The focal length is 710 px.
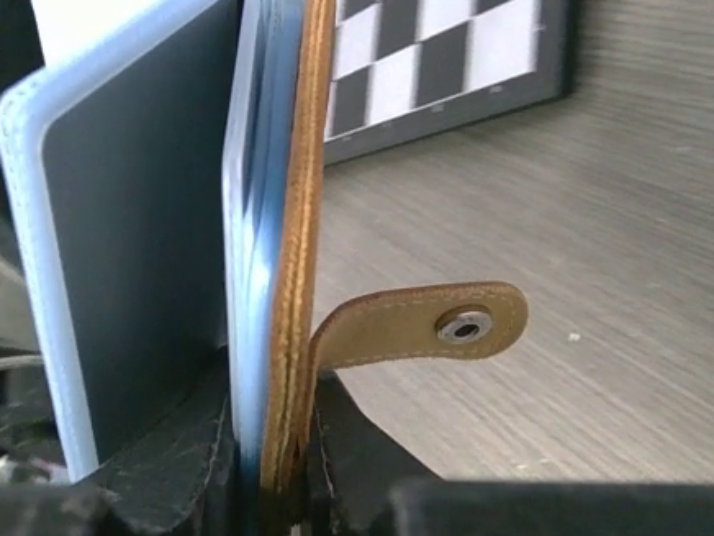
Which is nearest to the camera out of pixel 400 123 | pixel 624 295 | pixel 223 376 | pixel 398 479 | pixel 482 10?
pixel 398 479

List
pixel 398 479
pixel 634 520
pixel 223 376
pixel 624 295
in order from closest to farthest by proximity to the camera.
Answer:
pixel 634 520 → pixel 398 479 → pixel 223 376 → pixel 624 295

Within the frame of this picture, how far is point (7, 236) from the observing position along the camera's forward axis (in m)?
0.162

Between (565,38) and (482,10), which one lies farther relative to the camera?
(482,10)

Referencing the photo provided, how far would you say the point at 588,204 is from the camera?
0.949 feet

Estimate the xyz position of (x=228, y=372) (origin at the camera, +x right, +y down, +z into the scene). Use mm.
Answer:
(-23, 19, 125)

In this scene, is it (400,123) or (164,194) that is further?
(400,123)

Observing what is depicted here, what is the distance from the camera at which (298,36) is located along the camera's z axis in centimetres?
9.9

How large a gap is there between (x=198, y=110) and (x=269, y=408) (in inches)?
1.73

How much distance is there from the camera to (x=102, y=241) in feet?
0.297

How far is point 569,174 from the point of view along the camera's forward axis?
0.299 m

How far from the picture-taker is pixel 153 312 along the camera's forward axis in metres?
0.105

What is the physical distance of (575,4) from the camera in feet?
0.986

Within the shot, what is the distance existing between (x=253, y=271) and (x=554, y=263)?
22.3 cm

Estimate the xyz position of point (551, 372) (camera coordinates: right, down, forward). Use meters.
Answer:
(0.076, 0.042, 0.288)

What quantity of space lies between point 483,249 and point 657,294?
86 mm

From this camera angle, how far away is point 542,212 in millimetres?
306

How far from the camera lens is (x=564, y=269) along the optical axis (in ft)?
0.961

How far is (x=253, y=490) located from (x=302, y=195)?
0.042 metres

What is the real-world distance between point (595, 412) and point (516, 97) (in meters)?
0.130

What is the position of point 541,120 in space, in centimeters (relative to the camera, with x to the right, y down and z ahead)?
(7.8, -6.3, 31.6)

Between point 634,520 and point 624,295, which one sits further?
point 624,295

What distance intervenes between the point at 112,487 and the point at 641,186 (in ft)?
0.797
